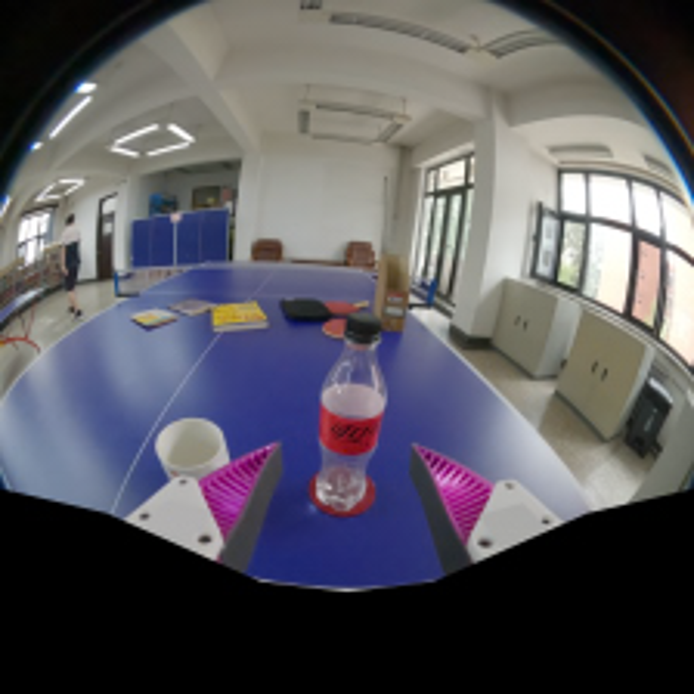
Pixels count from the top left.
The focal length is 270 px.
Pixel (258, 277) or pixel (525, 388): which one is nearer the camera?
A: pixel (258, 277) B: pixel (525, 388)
A
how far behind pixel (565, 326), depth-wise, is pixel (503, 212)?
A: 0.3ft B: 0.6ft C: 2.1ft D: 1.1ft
D
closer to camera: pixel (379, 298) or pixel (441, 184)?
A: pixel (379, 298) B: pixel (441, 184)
A
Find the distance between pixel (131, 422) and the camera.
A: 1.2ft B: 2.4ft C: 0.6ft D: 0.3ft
A
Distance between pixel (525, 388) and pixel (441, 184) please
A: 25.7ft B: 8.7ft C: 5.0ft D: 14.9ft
D
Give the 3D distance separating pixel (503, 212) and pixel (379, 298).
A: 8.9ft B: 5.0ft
A
